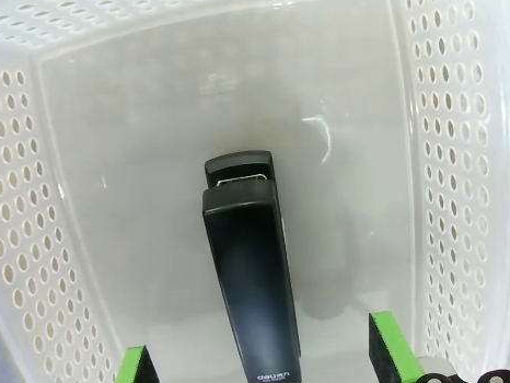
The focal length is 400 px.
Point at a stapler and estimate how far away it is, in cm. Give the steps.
Location: (251, 282)
Opposite edges: (218, 276), (286, 266)
Apparent size = √((286 − 218)² + (276 − 266)²) = 69 px
Real size ≈ 2.8 cm
Distance from the camera = focal length × real size ÷ apparent size = 400 × 2.8 ÷ 69 = 16.2 cm
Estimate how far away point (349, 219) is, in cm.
20.0
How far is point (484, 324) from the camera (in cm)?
15.2
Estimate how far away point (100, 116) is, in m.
0.183
